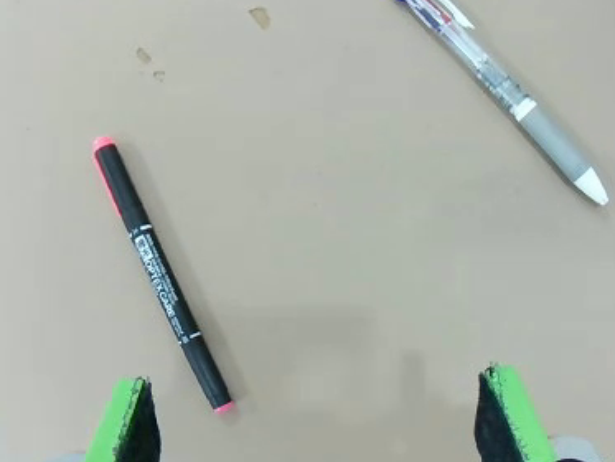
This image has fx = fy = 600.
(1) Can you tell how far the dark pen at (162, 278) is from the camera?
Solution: 24.7 centimetres
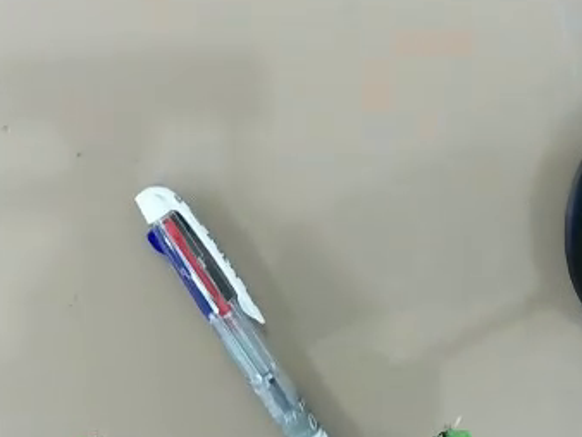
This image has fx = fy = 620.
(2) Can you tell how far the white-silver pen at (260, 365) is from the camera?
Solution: 17.4 centimetres
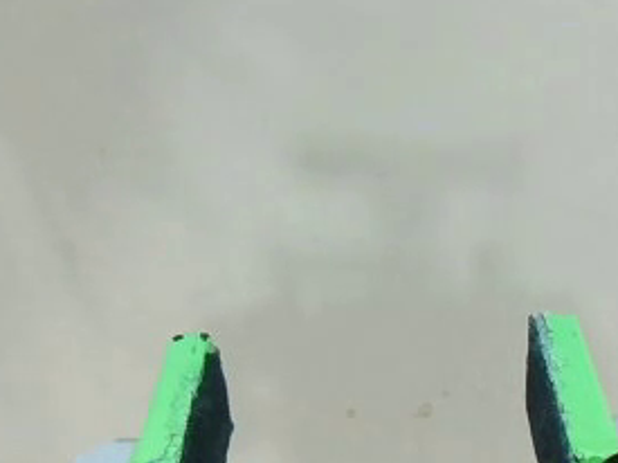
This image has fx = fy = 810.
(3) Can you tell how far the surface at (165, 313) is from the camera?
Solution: 28.5 centimetres
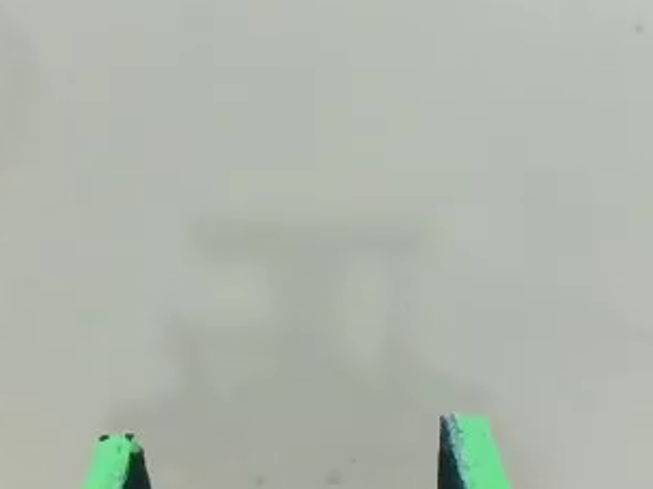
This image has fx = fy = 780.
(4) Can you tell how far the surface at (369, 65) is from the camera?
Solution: 27.6 centimetres
